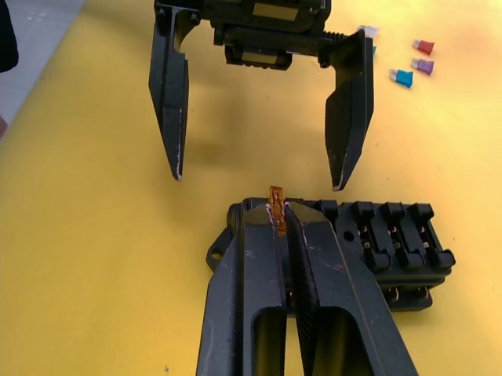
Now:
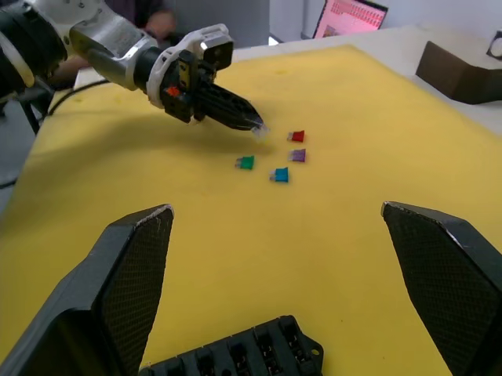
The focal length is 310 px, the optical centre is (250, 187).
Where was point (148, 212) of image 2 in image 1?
on the gripper
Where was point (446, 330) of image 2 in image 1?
on the gripper
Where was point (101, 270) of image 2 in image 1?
on the gripper
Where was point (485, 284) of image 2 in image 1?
on the gripper
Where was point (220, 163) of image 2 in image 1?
hidden
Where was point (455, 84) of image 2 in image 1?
out of view
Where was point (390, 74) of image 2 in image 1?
out of view
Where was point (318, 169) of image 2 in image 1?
[444, 87]
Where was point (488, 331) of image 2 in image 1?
on the gripper
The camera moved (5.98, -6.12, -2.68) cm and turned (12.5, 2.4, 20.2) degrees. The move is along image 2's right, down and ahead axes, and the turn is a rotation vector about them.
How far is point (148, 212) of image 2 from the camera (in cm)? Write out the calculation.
Match in image 1: it moves with the camera, so can't triangulate
Depth by eye ≈ 8.9 cm
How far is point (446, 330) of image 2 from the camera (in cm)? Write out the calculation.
Match in image 1: it moves with the camera, so can't triangulate
Depth by eye ≈ 7.2 cm
